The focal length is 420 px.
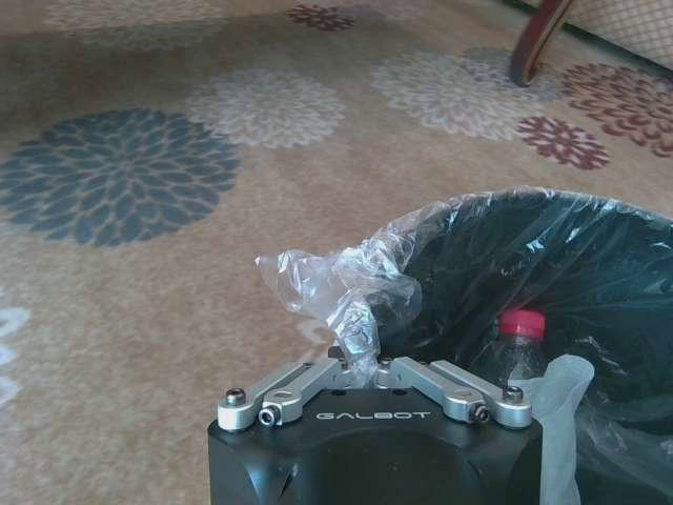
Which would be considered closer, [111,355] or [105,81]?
[111,355]

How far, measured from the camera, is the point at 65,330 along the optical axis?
1.634 feet

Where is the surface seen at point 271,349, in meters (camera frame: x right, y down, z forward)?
(-0.084, 0.114, 0.518)

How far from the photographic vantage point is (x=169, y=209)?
0.655 metres

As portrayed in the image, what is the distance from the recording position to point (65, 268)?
55.6 centimetres

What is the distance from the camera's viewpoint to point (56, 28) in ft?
3.302

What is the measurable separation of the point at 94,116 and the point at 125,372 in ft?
1.841

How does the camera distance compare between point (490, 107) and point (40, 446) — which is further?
point (490, 107)

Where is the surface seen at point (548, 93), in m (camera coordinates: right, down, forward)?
(0.573, -0.455, 1.133)

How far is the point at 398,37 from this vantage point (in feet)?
4.123

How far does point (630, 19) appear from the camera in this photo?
4.262 ft

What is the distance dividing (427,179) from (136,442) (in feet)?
2.072

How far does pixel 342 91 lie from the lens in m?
0.984

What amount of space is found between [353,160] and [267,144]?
0.170 m

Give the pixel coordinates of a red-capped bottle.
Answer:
[521, 341]

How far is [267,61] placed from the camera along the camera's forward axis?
3.401 feet

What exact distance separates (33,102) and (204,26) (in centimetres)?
51.9

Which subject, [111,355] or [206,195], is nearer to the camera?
[111,355]
